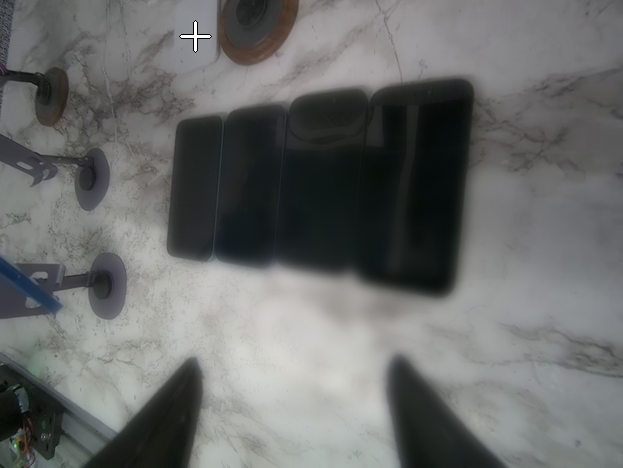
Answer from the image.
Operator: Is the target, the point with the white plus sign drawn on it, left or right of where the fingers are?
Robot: Going by the photo, left.
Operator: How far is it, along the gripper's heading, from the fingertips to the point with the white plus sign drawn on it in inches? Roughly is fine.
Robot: Approx. 12 inches.
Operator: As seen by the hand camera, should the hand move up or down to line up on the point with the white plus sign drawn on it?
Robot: Looks like up.
